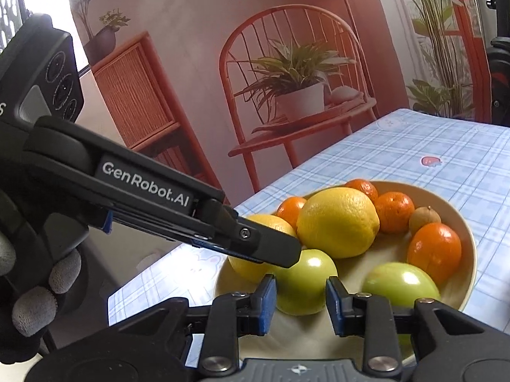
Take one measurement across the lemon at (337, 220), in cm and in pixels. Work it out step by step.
Real size ~ 5.9 cm
Edge pixels: (303, 206), (375, 237)
Size in the image = sqrt((375 - 303)**2 + (237 - 206)**2) = 78 px
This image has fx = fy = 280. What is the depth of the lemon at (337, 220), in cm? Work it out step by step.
Depth = focal length * real size / size in the image = 280 * 5.9 / 78 = 21.2 cm
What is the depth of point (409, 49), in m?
0.73
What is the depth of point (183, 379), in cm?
4.9
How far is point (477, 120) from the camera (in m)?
0.88
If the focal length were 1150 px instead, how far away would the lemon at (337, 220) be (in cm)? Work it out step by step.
Depth = focal length * real size / size in the image = 1150 * 5.9 / 78 = 87.0 cm
